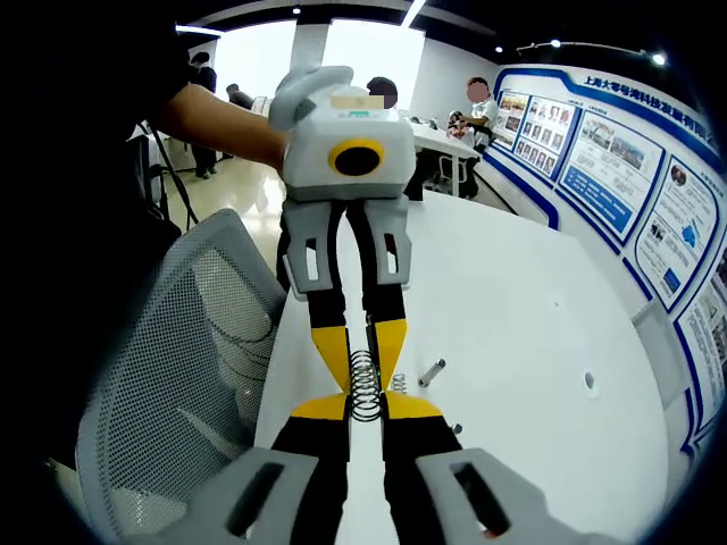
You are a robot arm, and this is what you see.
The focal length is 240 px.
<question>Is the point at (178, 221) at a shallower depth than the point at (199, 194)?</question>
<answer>Yes</answer>
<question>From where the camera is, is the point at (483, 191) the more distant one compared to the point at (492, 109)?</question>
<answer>Yes</answer>
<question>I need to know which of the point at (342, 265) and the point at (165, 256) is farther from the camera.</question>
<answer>The point at (342, 265)</answer>
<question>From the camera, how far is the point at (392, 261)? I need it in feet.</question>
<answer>0.5 ft</answer>
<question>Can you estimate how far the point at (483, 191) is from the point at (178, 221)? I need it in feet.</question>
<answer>13.6 ft</answer>
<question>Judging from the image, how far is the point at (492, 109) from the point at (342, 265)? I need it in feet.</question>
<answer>8.8 ft</answer>
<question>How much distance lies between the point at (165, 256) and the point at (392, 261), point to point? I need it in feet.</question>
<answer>0.8 ft</answer>
